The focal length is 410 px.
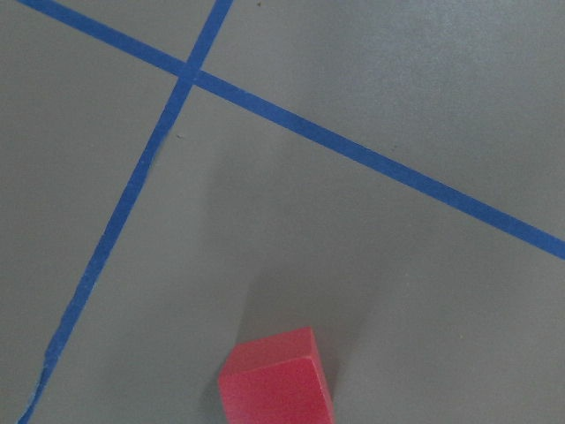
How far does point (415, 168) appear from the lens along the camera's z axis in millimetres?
247

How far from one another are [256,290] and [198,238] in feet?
0.160

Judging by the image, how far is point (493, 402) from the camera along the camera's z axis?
0.803 ft

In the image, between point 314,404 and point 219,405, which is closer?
point 314,404

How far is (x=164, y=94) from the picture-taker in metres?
0.256

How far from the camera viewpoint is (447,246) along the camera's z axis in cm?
24.6

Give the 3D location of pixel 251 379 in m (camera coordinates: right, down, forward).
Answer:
(-0.016, 0.084, 0.202)

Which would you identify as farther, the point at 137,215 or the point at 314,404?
the point at 137,215

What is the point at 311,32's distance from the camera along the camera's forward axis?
0.251m

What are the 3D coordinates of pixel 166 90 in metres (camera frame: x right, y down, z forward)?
(-0.073, -0.075, 0.256)

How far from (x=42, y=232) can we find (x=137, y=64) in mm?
123

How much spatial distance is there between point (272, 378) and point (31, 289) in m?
0.170

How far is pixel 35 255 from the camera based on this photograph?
0.855ft

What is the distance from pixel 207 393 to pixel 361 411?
0.095 meters

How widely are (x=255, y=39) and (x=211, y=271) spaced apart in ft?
0.482

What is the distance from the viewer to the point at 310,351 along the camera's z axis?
0.680ft

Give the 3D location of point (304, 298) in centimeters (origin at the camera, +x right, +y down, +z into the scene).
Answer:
(1.3, 5.4, 25.1)

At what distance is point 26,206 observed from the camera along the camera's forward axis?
0.261m

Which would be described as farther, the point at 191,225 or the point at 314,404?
the point at 191,225

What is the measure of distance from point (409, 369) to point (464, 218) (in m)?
0.098

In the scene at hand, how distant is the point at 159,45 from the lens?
0.256 meters
